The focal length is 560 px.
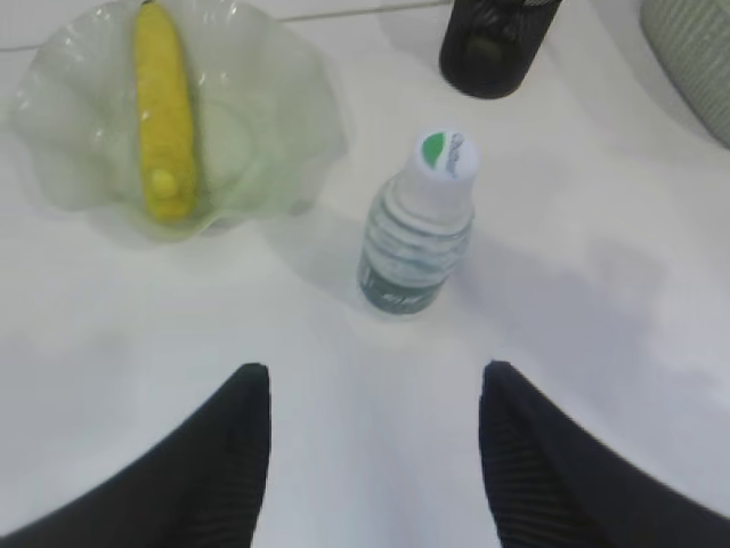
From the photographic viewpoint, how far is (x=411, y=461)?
0.36 m

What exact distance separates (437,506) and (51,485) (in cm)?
23.4

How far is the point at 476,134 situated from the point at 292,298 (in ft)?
0.70

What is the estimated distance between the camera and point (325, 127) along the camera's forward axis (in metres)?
0.42

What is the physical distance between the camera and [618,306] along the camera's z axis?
0.42 meters

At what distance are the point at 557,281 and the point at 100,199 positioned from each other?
1.094ft

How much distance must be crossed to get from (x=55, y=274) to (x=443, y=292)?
0.900ft

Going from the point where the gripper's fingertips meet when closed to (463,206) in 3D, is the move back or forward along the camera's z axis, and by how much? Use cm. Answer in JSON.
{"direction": "forward", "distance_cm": 15.6}

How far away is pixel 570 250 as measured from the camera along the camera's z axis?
1.451ft

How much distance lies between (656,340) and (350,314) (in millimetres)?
226

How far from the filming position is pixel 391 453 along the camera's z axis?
1.196 feet

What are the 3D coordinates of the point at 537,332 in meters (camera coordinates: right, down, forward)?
(0.125, 0.057, 0.410)

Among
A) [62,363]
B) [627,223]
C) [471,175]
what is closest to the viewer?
[471,175]

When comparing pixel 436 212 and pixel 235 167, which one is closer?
pixel 436 212

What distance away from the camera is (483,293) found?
0.42 meters

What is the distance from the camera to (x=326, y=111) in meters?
0.42

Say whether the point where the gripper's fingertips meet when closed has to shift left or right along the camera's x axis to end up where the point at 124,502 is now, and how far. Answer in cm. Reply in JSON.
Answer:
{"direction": "left", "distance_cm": 3.2}

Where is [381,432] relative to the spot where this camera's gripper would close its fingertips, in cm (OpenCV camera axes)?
(0.8, 8.5, 24.9)

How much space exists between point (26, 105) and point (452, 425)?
0.36 metres

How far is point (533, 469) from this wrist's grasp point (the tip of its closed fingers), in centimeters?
4.1

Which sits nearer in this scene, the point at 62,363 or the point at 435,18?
the point at 62,363

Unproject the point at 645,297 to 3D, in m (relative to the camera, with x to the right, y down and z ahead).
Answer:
(0.212, 0.032, 0.431)

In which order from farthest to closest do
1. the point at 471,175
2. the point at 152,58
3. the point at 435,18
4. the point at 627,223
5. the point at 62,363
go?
the point at 435,18, the point at 627,223, the point at 152,58, the point at 62,363, the point at 471,175

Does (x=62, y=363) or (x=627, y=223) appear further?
(x=627, y=223)

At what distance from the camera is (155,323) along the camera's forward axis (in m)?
0.39

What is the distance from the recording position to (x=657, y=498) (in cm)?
7.2

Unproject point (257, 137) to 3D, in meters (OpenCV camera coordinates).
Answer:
(-0.088, -0.095, 0.455)
